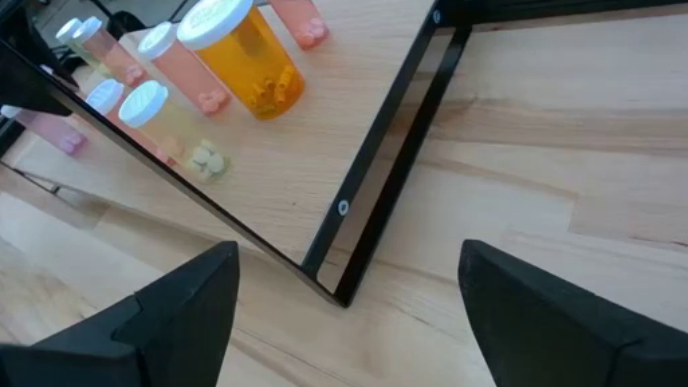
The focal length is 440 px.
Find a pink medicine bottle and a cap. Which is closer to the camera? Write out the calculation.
Pink medicine bottle: pixel (164, 51), depth ~ 23.6 cm
Cap: pixel (217, 14), depth ~ 19.7 cm
Comparison: 19.7 < 23.6
Answer: cap
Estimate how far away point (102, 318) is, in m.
0.069
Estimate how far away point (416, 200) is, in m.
0.233
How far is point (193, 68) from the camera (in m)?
0.245
